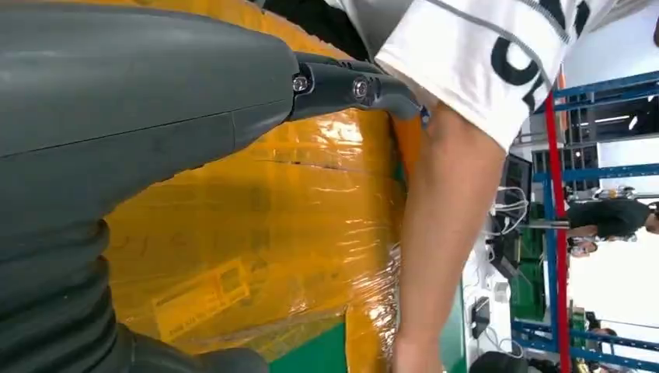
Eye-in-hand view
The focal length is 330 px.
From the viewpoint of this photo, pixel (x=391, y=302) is 486 millimeters away.
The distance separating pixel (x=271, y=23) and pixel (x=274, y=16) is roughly 10 millimeters.
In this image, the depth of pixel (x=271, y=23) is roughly 326 millimeters.
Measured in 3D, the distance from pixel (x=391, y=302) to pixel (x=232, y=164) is 326 millimeters.
